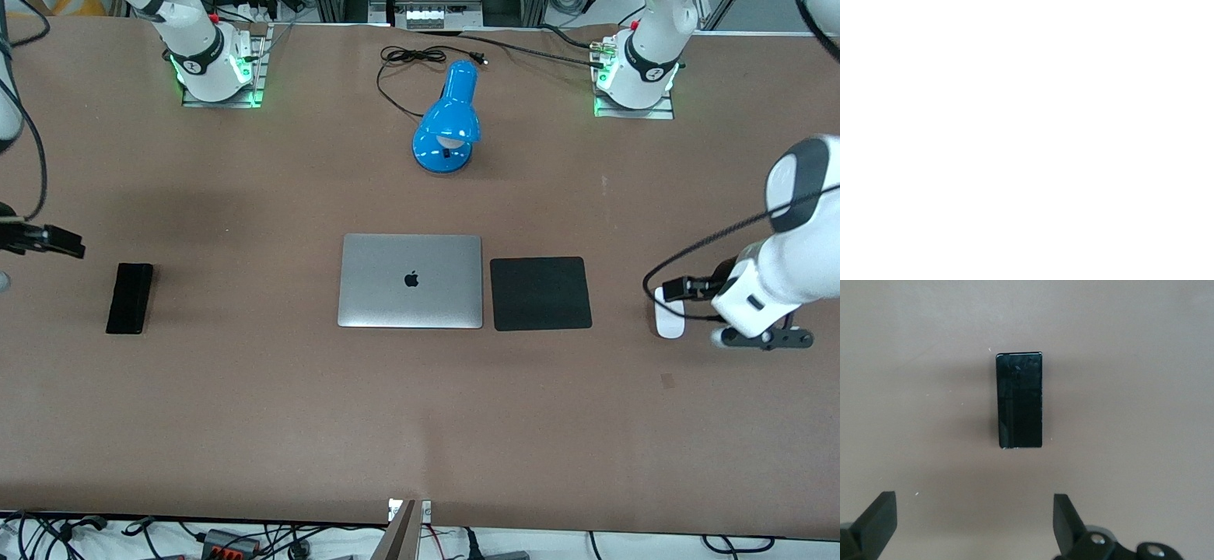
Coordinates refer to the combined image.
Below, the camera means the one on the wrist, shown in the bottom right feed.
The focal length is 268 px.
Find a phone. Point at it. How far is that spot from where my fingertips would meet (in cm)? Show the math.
Where the fingertips would meet: at (977, 499), depth: about 16.4 cm
Phone: at (1019, 399), depth: about 42.7 cm
Ahead = object depth - fingertip depth = 42.7 - 16.4 = 26.3 cm
Right of the fingertips: about 5.0 cm
Down from the fingertips: about -6.4 cm
Distance = sqrt(ahead^2 + right^2 + down^2) = sqrt(26.3^2 + 5.0^2 + (-6.4)^2) = 27.5 cm
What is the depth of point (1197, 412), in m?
0.45
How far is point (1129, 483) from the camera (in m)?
0.47
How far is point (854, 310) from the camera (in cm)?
40.0
